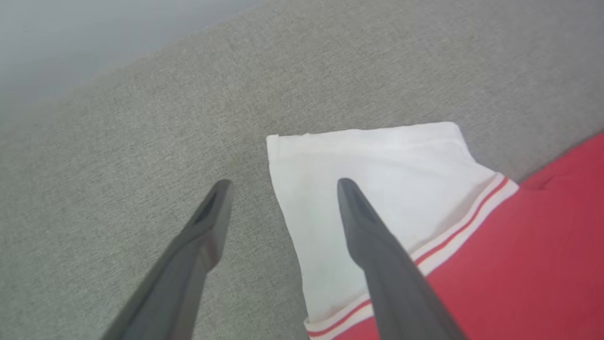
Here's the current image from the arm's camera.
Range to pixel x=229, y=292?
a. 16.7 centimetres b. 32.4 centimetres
a
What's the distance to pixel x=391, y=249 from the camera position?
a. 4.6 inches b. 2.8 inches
b
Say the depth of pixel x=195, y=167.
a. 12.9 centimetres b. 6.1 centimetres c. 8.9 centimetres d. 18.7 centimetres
d
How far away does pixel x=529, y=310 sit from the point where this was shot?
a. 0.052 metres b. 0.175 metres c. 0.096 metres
b
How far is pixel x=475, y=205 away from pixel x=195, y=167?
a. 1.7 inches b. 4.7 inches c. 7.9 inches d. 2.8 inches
c
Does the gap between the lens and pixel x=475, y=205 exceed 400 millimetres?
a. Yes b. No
b
